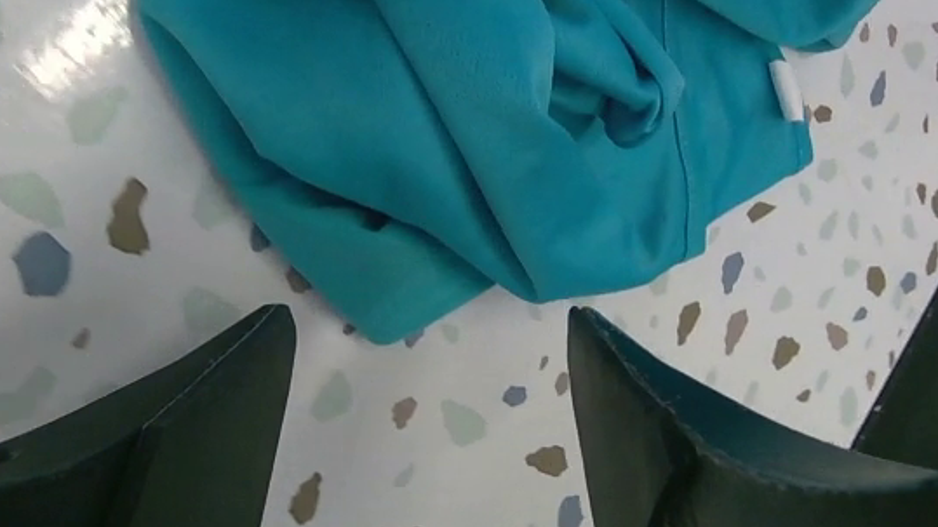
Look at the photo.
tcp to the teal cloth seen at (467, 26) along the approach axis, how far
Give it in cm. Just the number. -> 5.9
